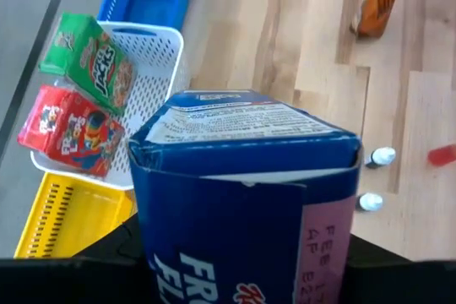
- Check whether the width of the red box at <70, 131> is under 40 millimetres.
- no
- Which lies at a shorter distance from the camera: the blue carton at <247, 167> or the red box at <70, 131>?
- Pretty sure it's the blue carton.
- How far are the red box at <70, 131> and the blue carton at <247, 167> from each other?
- ~279 millimetres
